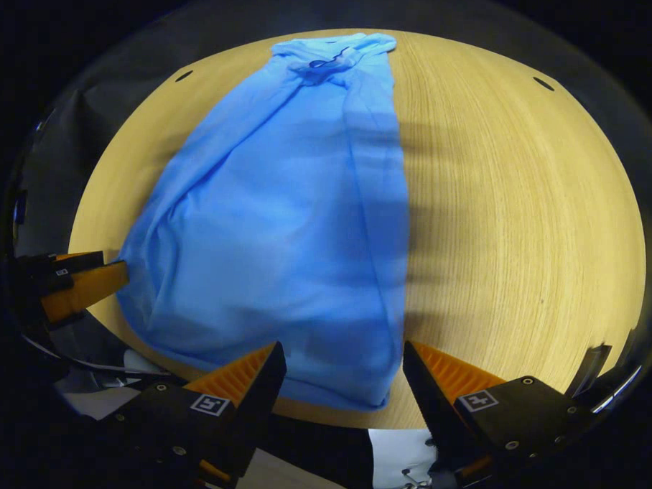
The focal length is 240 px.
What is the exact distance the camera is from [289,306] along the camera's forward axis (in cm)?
16.2

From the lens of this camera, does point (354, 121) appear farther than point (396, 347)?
Yes

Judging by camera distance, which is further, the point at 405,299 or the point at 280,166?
the point at 280,166

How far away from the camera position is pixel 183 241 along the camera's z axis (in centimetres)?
19.2

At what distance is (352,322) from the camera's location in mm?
153

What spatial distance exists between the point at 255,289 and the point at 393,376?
130mm

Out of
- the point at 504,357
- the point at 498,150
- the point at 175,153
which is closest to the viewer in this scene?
the point at 504,357

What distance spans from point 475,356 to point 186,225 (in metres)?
0.286

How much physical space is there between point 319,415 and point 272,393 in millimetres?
82

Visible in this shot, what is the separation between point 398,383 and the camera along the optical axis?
0.463ft

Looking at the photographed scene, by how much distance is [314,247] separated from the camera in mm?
167

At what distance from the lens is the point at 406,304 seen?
0.152 metres

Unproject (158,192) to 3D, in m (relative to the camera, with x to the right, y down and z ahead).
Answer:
(-0.202, -0.073, 0.217)

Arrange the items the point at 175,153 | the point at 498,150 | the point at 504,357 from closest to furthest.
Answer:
the point at 504,357, the point at 498,150, the point at 175,153

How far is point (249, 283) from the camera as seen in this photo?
171 mm

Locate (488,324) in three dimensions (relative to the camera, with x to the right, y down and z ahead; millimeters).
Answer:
(123, 69, 134)

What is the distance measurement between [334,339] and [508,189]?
204 millimetres

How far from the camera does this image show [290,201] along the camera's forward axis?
0.583ft

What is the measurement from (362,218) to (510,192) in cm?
14.1

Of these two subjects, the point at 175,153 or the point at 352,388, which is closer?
the point at 352,388

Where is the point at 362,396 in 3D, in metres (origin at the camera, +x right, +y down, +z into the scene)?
(0.026, 0.132, 0.139)

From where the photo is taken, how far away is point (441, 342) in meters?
0.140

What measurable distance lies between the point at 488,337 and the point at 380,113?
24.1 centimetres
